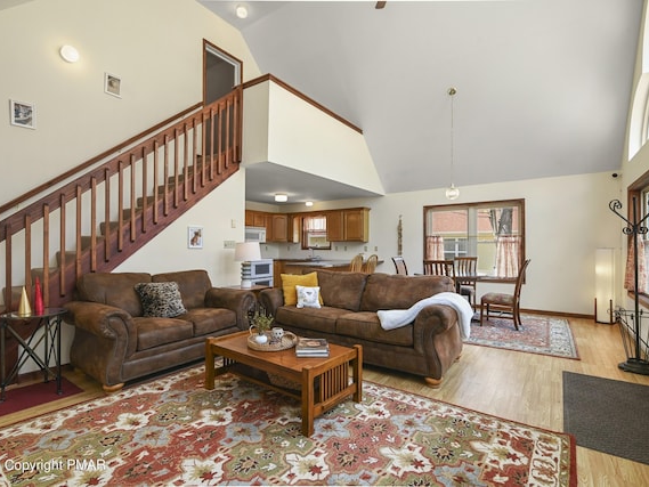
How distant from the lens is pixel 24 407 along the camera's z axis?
254cm

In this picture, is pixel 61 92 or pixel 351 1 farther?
pixel 351 1

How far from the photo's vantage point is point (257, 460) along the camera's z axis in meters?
1.92

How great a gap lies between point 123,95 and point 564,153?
6.59 meters

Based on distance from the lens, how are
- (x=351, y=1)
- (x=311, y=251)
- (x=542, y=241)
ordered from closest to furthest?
1. (x=351, y=1)
2. (x=542, y=241)
3. (x=311, y=251)

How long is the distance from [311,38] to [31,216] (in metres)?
4.57

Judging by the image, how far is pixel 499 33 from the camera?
448 cm

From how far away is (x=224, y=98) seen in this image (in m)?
4.76

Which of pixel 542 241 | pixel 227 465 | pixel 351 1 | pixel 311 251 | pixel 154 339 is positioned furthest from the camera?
pixel 311 251

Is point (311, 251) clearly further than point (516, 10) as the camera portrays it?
Yes

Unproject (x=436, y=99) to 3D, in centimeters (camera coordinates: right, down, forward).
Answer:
(176, -226, 546)

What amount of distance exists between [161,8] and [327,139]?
9.87 ft

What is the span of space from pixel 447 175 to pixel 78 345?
6193mm

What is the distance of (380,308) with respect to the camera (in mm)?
3886

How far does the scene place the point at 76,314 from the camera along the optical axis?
294 cm

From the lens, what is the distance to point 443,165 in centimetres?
650

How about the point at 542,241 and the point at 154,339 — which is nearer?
the point at 154,339

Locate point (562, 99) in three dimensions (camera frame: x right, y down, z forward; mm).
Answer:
(3332, -2009, 4861)

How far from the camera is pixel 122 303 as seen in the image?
3414 mm

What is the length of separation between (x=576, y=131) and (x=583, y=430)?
4625 millimetres

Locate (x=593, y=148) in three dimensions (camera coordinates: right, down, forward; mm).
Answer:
(4133, -1454, 5341)

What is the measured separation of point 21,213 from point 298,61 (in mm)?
4627

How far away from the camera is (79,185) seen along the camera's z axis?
3390 mm
